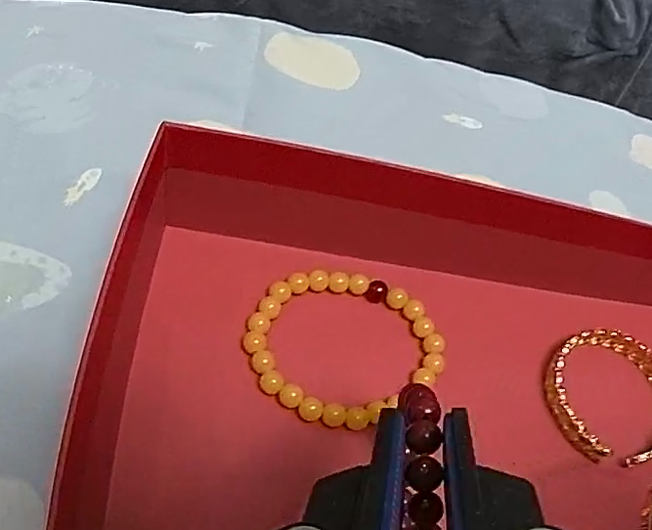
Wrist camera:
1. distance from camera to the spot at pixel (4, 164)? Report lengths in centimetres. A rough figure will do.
22 centimetres
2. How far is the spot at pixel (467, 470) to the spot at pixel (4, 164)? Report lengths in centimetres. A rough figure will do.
21 centimetres
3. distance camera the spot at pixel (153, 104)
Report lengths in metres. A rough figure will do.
0.25 metres
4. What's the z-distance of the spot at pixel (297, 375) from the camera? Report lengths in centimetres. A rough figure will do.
19 centimetres
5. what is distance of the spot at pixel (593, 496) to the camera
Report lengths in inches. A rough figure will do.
7 inches
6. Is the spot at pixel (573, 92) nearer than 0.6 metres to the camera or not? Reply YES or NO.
NO
